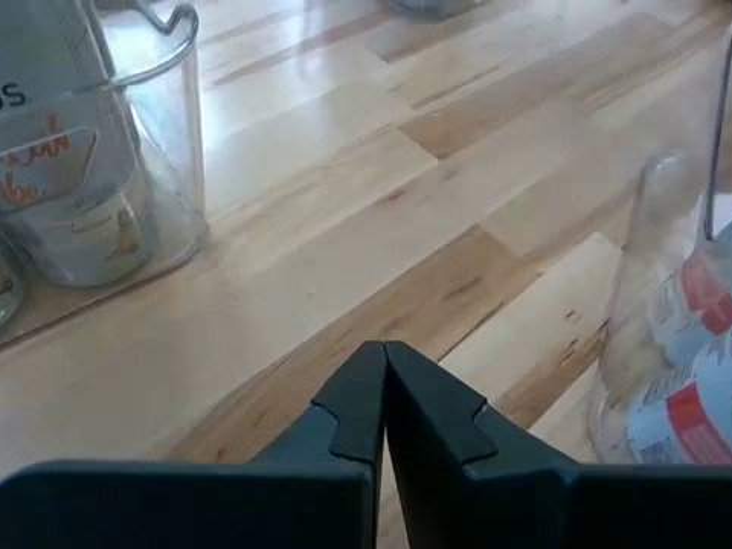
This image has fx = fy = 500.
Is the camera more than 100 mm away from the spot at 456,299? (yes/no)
yes

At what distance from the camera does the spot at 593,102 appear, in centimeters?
34.6 cm

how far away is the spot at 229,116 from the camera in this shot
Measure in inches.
11.8 in

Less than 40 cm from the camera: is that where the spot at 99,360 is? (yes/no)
yes

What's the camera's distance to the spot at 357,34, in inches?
14.4 in

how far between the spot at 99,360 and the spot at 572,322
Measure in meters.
0.214 m

